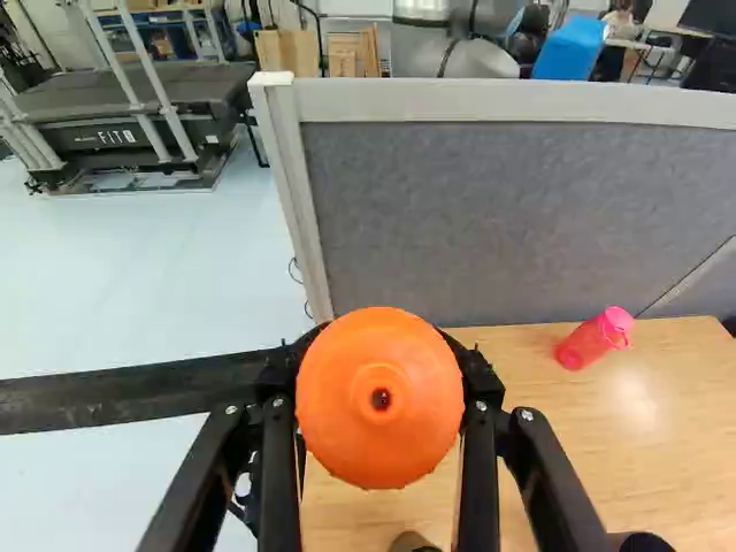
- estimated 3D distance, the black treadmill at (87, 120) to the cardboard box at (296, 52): 251 cm
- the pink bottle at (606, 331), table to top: 17 cm
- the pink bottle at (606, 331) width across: 6 cm
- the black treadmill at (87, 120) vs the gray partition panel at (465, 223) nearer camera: the gray partition panel
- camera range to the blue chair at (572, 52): 192 cm
